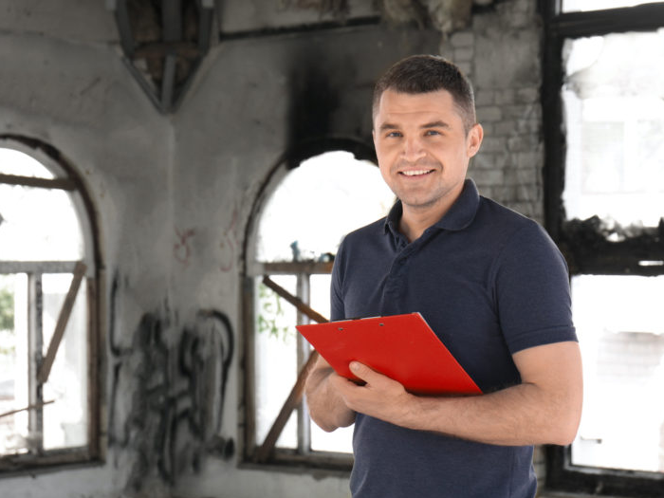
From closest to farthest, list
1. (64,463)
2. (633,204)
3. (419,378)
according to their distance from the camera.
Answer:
(419,378) < (633,204) < (64,463)

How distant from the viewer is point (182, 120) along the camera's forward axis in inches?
307

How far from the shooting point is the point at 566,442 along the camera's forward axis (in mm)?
1999

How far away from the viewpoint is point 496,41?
6.42 meters

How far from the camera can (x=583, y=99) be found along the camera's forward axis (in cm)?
635

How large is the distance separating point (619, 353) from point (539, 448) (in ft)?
2.48

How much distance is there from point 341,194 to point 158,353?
179 cm

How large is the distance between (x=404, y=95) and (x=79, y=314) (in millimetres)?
5728

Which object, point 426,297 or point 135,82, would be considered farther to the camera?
point 135,82

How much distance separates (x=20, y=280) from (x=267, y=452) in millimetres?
2071

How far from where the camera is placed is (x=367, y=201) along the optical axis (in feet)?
23.5

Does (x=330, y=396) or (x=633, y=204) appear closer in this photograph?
(x=330, y=396)

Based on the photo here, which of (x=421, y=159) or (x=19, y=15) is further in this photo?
(x=19, y=15)

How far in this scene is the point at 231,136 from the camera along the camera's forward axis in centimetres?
763

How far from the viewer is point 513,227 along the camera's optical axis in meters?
2.05

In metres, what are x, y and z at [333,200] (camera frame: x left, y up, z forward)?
(-0.01, 0.33, 7.30)

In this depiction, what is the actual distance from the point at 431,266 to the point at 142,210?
5.80 m

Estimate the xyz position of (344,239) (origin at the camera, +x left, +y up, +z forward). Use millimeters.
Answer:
(-29, 22, 2428)

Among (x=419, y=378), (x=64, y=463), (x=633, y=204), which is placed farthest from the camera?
(x=64, y=463)

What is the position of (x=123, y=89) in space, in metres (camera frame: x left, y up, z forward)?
(1.48, 1.13, 7.62)

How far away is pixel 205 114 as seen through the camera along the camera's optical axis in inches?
304

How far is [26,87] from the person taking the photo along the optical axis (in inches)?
281

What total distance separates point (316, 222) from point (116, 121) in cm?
160
